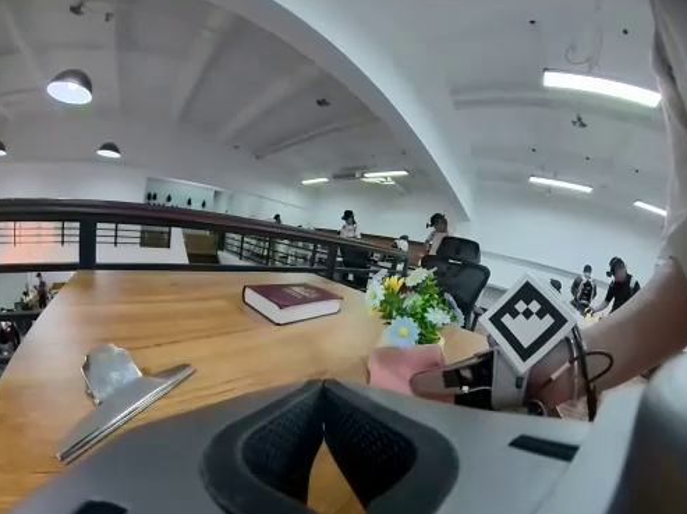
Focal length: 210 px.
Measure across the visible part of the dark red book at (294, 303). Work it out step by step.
True span: about 24.1 cm
Opposite edges: (250, 305), (341, 301)
Apparent span = sqrt((341 - 250)^2 + (305 - 301)^2) = 91 px
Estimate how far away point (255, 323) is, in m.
0.425
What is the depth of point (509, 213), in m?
3.912
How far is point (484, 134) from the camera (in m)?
2.830
